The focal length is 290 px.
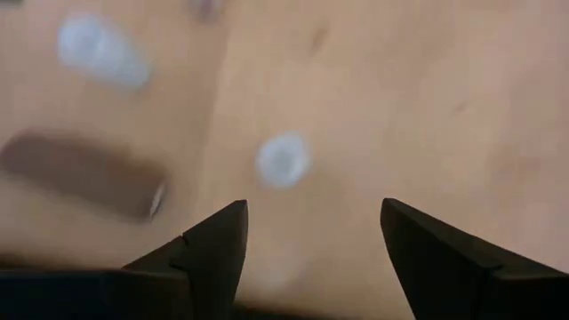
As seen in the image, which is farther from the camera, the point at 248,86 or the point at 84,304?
the point at 248,86

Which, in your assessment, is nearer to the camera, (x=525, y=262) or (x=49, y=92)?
(x=525, y=262)

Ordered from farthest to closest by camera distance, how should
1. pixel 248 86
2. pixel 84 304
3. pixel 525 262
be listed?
1. pixel 248 86
2. pixel 525 262
3. pixel 84 304

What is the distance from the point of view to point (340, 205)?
9.18 inches

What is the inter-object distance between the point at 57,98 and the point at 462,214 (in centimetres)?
34.6

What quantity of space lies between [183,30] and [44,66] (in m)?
0.119

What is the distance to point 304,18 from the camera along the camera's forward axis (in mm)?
231

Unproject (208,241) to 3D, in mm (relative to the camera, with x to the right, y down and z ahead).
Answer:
(-19, 20, 70)

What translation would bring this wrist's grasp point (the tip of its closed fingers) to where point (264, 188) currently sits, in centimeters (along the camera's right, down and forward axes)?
(-2.8, 0.4, 12.4)

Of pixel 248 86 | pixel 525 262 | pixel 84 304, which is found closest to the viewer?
pixel 84 304

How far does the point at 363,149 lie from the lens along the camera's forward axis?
0.233 metres

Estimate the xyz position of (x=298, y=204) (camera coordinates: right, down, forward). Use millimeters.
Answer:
(10, 35, 233)

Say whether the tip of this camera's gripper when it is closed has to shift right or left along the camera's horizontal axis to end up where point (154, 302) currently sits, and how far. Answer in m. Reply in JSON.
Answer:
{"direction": "left", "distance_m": 0.032}

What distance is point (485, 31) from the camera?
23.1 centimetres

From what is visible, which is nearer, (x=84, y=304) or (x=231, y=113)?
(x=84, y=304)

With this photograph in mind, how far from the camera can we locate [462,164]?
0.232 m

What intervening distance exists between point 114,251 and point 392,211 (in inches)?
9.16

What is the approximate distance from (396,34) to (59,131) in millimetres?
288

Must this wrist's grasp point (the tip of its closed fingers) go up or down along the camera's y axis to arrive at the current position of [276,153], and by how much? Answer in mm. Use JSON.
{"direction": "up", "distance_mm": 25}

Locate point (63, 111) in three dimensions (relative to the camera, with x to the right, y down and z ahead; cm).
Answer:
(-18.3, -4.1, 23.3)

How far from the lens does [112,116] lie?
233 mm

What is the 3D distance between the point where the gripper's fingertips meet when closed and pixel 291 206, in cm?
12.6

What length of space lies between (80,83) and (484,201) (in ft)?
1.135

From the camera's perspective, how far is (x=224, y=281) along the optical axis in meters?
0.079

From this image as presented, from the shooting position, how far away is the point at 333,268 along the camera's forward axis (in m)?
0.234

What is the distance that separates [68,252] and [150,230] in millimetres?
71

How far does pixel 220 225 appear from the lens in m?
0.081
